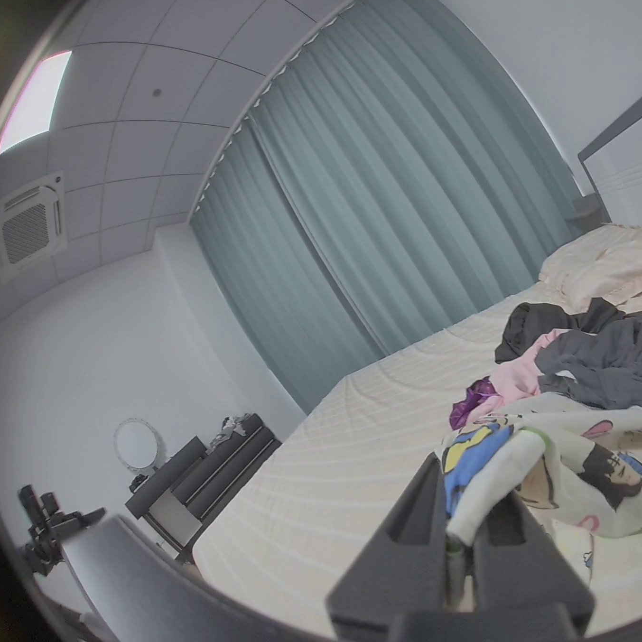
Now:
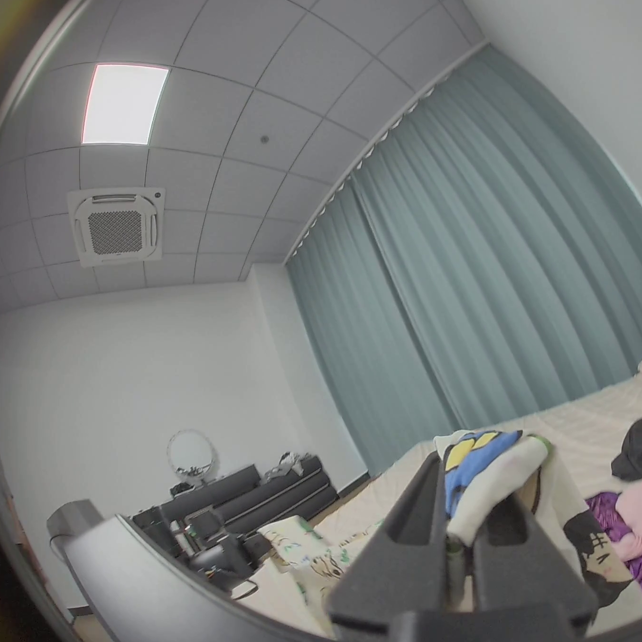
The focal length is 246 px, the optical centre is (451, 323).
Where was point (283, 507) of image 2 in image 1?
[235, 471]
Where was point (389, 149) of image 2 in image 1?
[287, 82]
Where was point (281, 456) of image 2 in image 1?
[222, 422]
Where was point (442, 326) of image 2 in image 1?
[351, 257]
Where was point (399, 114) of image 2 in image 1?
[298, 46]
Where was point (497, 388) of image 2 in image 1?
[411, 312]
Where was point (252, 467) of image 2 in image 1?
[195, 439]
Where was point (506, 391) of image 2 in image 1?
[419, 314]
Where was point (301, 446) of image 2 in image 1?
[238, 408]
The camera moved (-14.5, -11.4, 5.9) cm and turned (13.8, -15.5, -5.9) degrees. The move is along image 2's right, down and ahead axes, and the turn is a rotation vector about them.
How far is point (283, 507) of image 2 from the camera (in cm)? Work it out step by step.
In image 1: (235, 471)
Lens distortion: too large to triangulate
Depth ~ 169.4 cm
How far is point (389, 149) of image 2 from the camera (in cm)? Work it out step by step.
In image 1: (287, 82)
Lens distortion: too large to triangulate
Depth ~ 187.5 cm
